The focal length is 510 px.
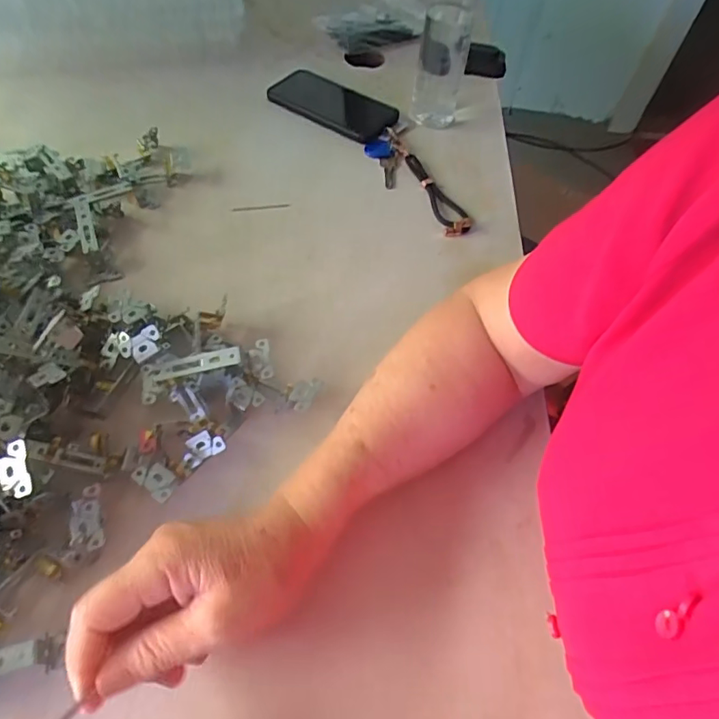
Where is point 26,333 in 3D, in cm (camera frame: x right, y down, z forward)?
(-24.7, -1.9, 37.9)

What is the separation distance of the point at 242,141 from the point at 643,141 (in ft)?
6.915

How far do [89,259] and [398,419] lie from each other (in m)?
0.334

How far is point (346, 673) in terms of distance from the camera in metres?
0.318

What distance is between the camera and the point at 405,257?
0.529 m

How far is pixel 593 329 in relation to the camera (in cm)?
29.3

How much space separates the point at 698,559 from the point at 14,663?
36.3 centimetres

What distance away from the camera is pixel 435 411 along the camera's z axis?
0.359 meters

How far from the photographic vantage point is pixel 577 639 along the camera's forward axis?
0.848ft

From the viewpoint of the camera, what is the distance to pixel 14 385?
0.371 m

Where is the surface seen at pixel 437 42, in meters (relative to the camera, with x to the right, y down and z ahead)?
(0.102, -0.412, 0.662)

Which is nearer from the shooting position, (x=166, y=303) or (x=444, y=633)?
(x=444, y=633)

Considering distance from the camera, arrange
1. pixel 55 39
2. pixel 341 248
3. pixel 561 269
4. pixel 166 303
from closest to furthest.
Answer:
pixel 561 269 → pixel 166 303 → pixel 341 248 → pixel 55 39

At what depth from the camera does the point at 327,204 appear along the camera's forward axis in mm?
582

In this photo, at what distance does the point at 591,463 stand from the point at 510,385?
0.466 ft

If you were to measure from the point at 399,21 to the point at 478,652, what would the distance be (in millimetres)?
860

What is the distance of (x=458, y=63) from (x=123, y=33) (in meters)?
0.411

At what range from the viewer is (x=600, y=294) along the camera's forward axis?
27.7 cm

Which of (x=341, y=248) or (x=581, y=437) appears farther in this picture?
(x=341, y=248)

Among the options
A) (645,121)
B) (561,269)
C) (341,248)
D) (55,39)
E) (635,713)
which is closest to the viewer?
(635,713)

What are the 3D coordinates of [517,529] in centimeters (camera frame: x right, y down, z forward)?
(11.7, 12.6, 37.7)

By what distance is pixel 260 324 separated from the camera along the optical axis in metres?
0.466

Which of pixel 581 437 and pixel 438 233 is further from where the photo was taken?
pixel 438 233
